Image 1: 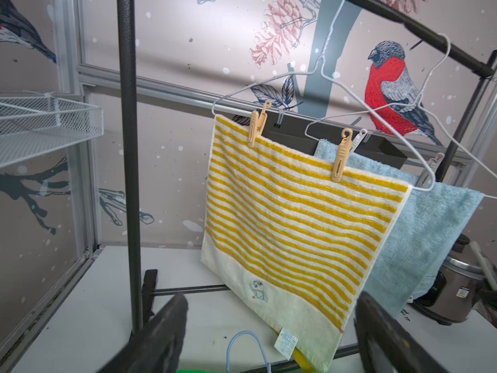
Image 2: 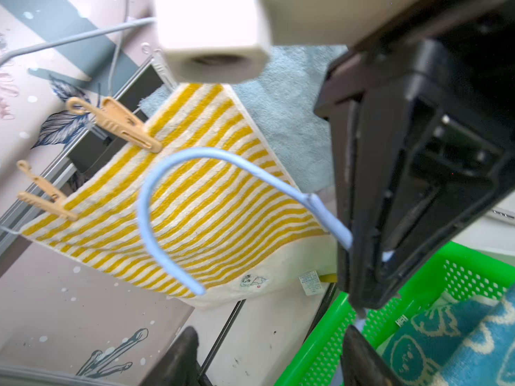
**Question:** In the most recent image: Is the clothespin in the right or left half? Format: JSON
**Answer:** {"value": "left"}

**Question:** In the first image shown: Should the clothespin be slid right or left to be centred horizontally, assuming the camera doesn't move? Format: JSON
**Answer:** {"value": "left"}

